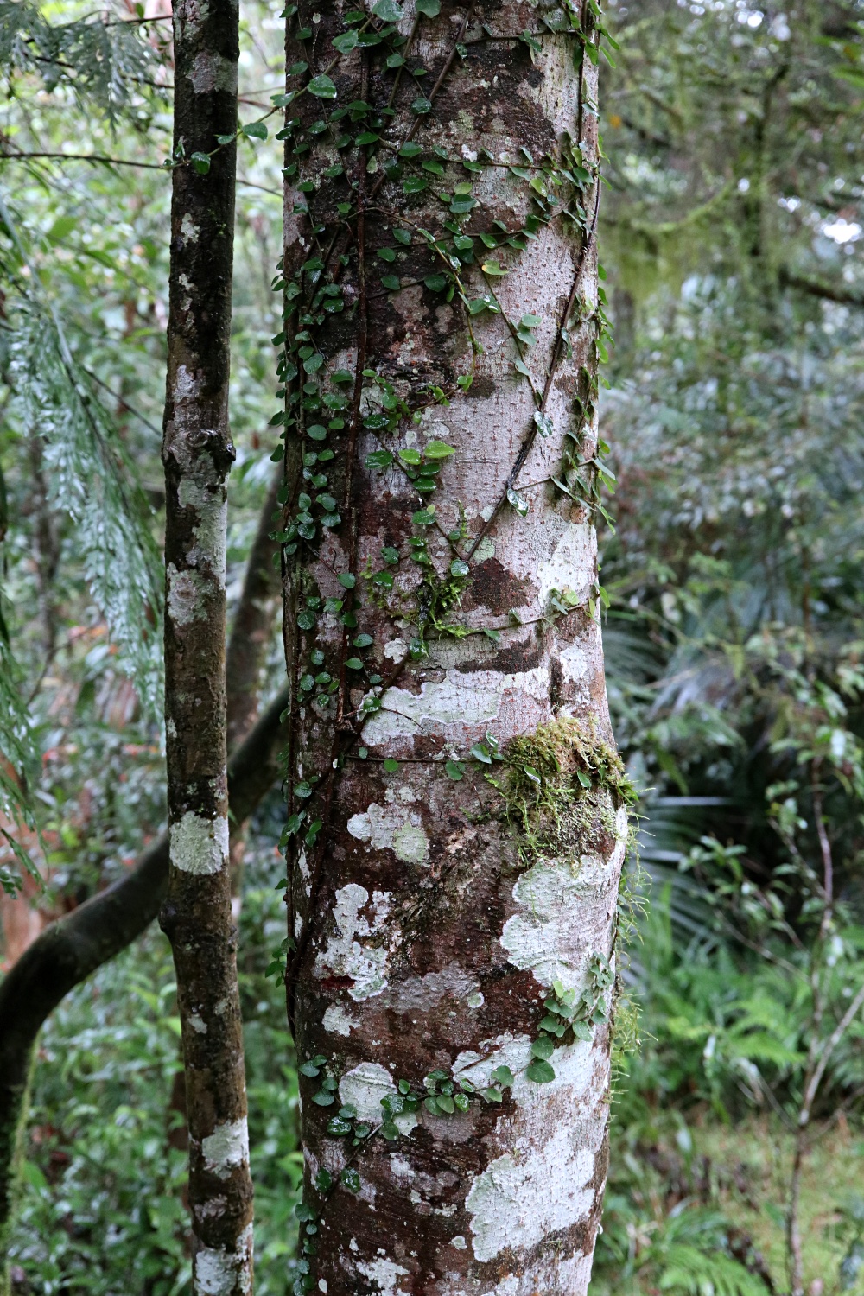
Q: How far into the scene is the white lichen patch located at column 452, row 702, counting from the camera, in millimeters? Roughly is fine. Return JSON.
A: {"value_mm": 763}
Q: Distance from camera: which is greater, the green moss clump or the fern frond located at column 95, row 495? Return JSON.
A: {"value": "fern frond"}
Q: What's the length of the vector from the white lichen patch located at column 452, row 702 to the surface at column 328, row 562, in millimeters? Roughly is fine. Return JSON.
A: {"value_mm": 129}
